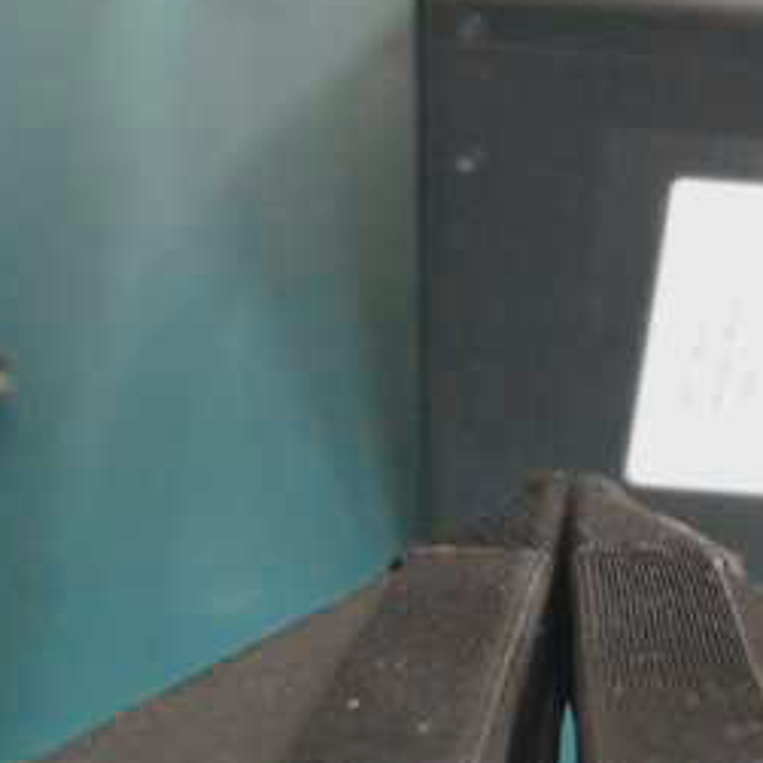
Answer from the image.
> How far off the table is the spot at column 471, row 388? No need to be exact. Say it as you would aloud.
one hundred one millimetres
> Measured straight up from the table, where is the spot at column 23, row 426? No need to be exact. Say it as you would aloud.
zero millimetres
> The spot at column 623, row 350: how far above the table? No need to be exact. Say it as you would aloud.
one hundred fifteen millimetres
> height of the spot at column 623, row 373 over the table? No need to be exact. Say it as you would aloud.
one hundred eight millimetres
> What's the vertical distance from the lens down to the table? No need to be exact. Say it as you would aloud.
three hundred seventy-one millimetres
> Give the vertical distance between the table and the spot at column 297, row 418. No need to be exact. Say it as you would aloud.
zero millimetres
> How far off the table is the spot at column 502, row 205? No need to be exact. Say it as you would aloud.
one hundred forty-nine millimetres
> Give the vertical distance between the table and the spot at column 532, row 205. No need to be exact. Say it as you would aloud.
one hundred forty-nine millimetres
